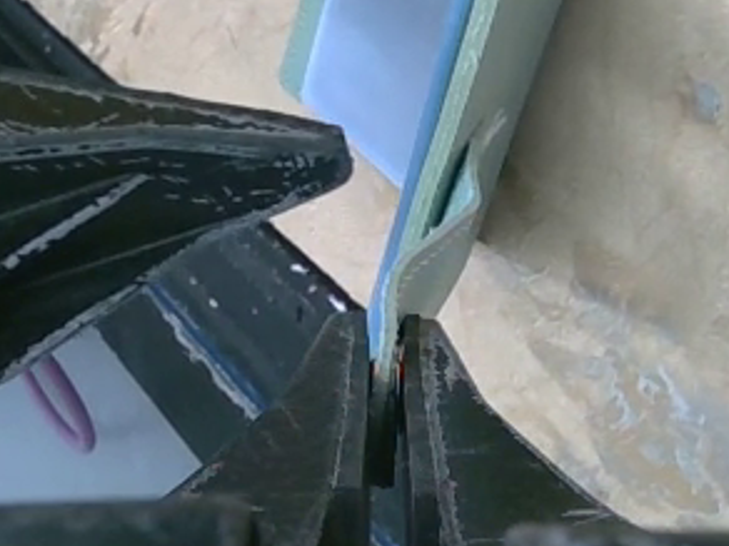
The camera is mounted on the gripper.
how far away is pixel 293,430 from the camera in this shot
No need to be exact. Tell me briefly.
Depth: 10 cm.
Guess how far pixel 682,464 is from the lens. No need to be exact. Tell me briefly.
Estimated at 22 cm.
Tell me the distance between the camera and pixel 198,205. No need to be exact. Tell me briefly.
Looks like 16 cm.
